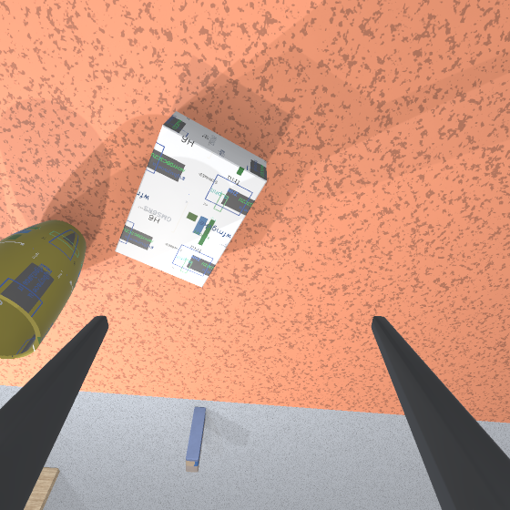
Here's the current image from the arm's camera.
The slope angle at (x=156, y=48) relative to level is 0 deg.
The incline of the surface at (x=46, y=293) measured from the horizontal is 89 deg.
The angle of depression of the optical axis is 55 deg.
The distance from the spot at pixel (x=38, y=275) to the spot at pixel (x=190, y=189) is 4.9 inches.
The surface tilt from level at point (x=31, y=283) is 89 deg.
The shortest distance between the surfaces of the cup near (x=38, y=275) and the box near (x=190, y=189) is 1.5 inches.
